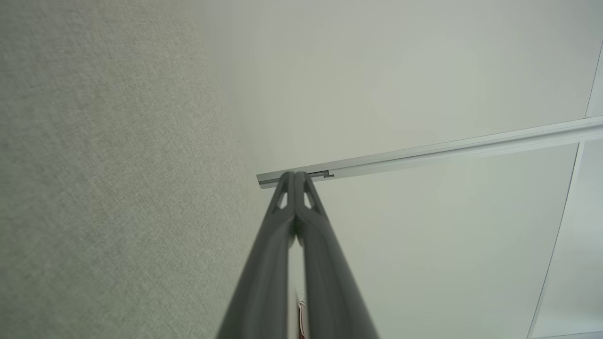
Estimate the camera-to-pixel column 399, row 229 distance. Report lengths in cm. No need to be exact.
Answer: 86 cm.
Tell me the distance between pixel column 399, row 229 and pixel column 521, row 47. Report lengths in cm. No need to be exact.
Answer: 65 cm.
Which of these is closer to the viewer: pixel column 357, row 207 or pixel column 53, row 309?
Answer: Pixel column 53, row 309.
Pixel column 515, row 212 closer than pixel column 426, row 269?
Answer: Yes.
